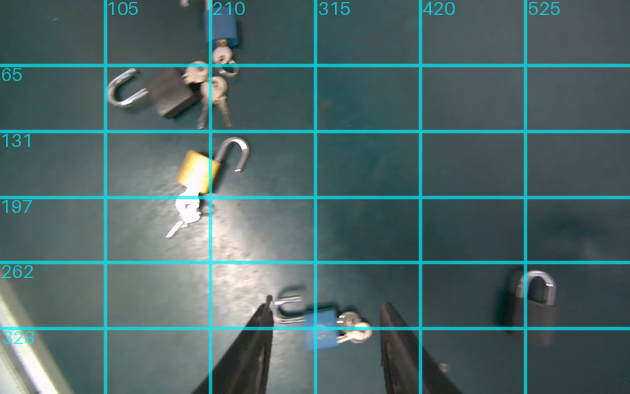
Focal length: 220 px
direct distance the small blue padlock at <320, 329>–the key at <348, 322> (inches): 1
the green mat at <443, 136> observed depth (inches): 7
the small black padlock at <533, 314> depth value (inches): 7
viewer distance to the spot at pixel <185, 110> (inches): 7
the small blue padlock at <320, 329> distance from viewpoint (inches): 6
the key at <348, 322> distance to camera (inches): 7
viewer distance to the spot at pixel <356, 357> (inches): 7
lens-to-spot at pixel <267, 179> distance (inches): 7
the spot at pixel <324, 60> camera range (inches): 7
